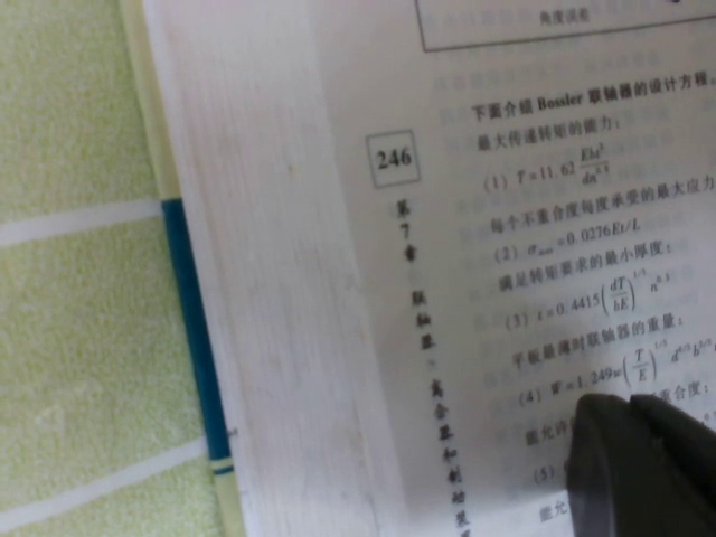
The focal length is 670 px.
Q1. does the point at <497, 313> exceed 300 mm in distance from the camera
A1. No

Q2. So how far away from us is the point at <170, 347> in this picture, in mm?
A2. 112 mm

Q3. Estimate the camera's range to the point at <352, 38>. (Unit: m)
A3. 0.116 m

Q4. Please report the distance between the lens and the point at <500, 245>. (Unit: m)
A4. 0.126 m

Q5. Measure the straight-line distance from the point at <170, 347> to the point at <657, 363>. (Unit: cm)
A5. 9.4 cm

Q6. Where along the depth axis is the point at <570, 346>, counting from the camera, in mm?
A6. 131 mm

